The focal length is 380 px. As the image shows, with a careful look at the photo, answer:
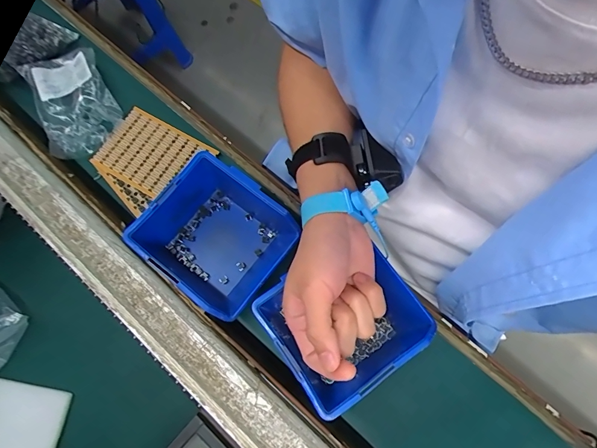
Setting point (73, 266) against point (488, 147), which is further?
point (73, 266)

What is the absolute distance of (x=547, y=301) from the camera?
0.725 ft

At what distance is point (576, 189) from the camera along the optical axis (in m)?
0.200

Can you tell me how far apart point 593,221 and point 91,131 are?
1.586ft

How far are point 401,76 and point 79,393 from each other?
18.07 inches

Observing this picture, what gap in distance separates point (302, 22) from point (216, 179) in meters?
0.182

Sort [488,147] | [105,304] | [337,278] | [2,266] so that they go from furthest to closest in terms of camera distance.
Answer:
[2,266], [105,304], [337,278], [488,147]

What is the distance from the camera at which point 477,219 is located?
13.23 inches

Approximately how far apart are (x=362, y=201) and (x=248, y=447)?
22.5 cm

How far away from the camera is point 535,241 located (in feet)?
0.737

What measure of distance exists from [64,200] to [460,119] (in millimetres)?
361

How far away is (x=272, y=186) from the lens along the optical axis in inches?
16.96

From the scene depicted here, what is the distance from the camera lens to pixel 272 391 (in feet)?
1.058

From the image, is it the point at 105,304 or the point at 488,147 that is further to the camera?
the point at 105,304

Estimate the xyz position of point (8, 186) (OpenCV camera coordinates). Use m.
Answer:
(-0.293, -0.037, 0.379)

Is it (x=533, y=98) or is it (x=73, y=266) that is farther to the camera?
(x=73, y=266)

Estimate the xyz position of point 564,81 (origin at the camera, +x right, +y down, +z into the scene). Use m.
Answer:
(0.132, -0.071, 0.186)

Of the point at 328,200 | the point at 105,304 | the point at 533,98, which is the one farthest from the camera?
the point at 105,304

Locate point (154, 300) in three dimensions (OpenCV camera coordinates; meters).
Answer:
(-0.132, 0.070, 0.342)

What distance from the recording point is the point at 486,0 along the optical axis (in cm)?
19.2

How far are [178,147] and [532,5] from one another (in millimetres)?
376

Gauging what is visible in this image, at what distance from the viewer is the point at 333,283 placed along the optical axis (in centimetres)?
28.3

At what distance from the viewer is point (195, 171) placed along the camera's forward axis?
0.388 m
